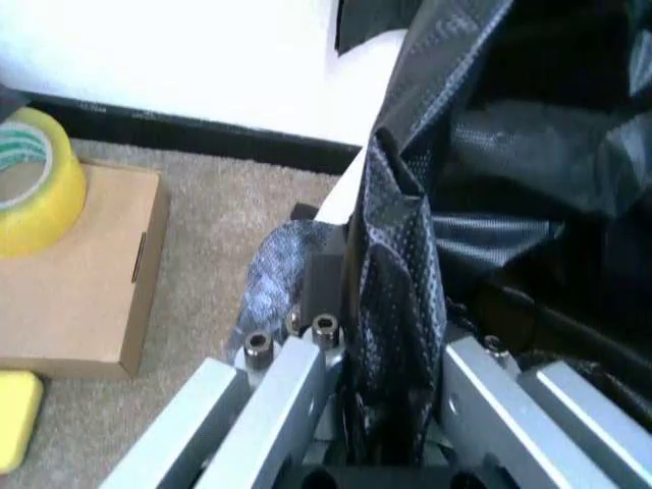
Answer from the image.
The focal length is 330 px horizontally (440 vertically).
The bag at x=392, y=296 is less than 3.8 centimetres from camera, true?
No
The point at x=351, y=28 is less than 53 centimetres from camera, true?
Yes
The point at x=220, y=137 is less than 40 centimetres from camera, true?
No
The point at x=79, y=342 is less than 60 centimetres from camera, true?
Yes
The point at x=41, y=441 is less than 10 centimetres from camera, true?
No
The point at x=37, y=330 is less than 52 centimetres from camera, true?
Yes
